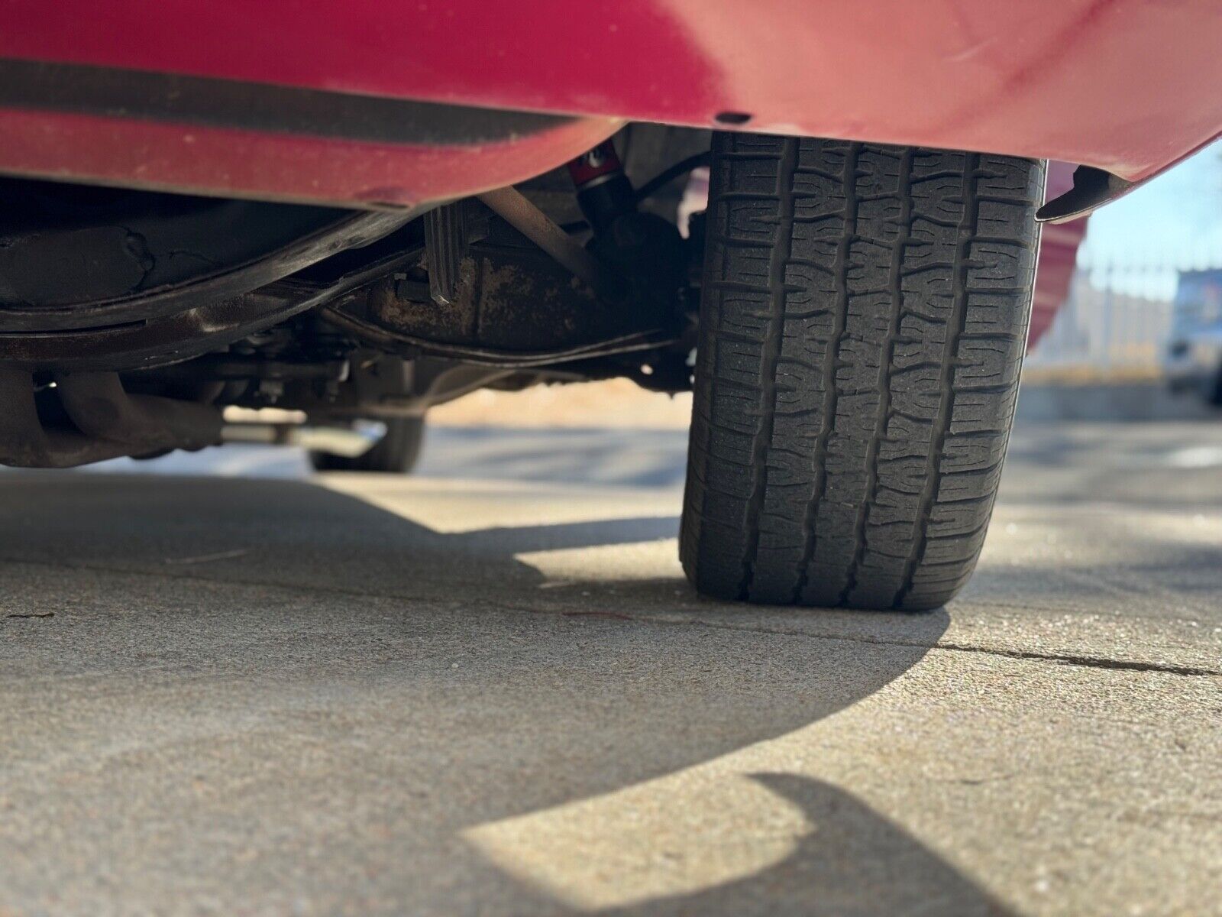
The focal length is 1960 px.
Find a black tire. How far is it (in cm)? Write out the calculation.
Pixel: (855, 368)
Opposite edges: (812, 603), (892, 148)
Span in the image = √((892 - 812)² + (603 - 148)²) = 462 px
Real span ≈ 34.5 cm
Distance from the camera = focal length · real span / span in the image = 1960 · 34.5 / 462 = 146.4 cm
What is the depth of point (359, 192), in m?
1.193
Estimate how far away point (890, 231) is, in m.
1.431
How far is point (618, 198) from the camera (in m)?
1.619
